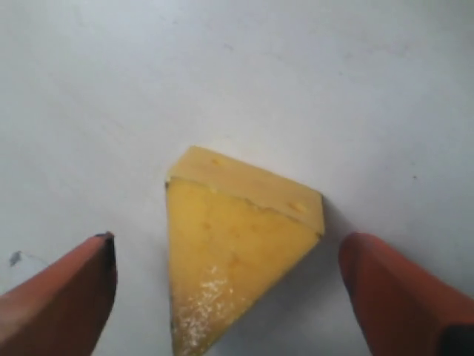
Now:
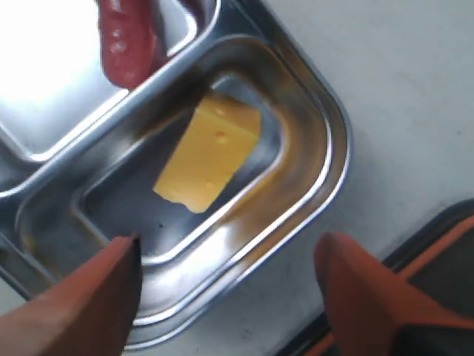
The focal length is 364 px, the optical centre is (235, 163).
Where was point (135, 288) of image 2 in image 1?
on the gripper
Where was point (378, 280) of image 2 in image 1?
on the gripper
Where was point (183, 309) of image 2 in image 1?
out of view
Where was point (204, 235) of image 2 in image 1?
out of view
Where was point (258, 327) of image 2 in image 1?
out of view
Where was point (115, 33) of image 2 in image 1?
out of view
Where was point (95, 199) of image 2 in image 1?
out of view
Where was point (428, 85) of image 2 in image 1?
out of view
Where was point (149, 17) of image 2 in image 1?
out of view
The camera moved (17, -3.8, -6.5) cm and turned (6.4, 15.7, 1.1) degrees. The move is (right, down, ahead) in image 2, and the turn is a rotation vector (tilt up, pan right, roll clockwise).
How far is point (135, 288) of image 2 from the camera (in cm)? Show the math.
In image 1: it moves with the camera, so can't triangulate
Estimated depth ≈ 10.7 cm
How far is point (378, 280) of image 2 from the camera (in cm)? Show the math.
In image 1: it moves with the camera, so can't triangulate
Estimated depth ≈ 8.8 cm
